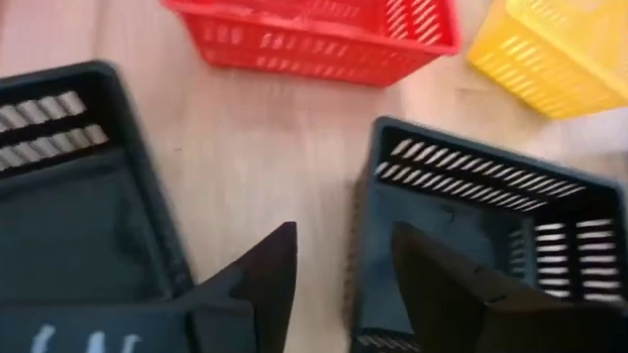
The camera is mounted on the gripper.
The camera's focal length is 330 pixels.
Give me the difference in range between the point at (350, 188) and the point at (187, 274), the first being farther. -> 8.1 centimeters
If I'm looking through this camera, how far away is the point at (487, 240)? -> 20.8 centimeters
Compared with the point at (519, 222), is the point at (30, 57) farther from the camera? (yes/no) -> No
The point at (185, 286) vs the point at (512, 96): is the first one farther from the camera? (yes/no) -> No
